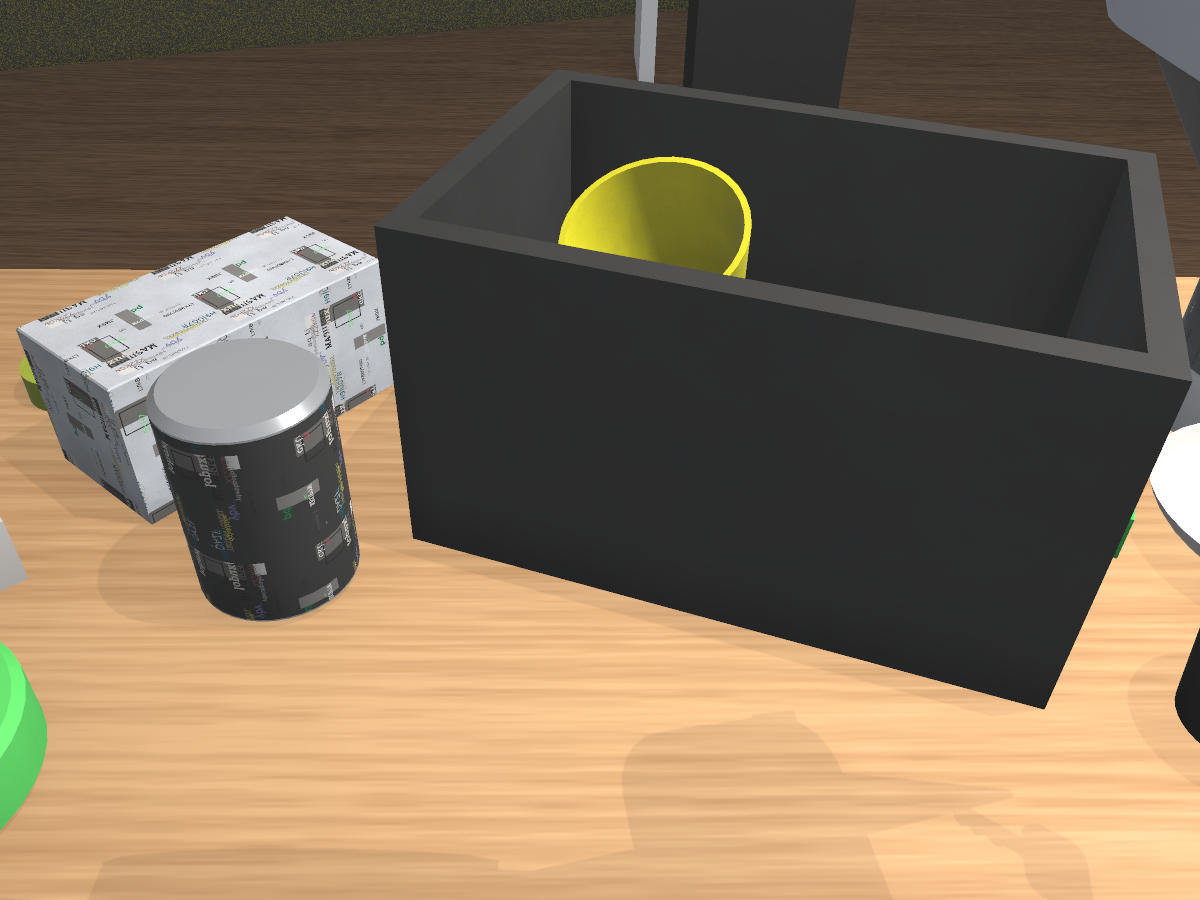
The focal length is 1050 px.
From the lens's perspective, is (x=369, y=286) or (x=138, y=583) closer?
(x=138, y=583)

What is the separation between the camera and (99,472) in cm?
53.8

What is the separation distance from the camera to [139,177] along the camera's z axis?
2.28 metres

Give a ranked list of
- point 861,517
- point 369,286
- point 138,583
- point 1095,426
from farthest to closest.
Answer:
point 369,286 → point 138,583 → point 861,517 → point 1095,426

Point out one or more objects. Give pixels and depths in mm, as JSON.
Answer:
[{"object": "box", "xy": [187, 313], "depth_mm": 526}]

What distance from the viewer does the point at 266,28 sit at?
294.3 centimetres

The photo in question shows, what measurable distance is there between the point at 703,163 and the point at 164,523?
1.044 feet

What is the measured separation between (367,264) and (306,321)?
0.156ft

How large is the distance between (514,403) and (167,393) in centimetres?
14.1

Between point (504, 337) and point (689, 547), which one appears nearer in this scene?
point (504, 337)

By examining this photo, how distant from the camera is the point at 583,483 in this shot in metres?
0.46

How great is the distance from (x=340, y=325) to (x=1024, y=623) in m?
0.37

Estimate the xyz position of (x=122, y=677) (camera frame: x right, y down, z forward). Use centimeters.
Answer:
(-20.5, 9.8, 45.1)

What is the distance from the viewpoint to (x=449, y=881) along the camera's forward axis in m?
0.38

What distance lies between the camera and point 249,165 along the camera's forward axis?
2.34 m

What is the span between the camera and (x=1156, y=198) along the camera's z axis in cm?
45.1

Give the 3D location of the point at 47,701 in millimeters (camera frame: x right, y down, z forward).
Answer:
(-232, 106, 440)

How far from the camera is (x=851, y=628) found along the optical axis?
45.7cm
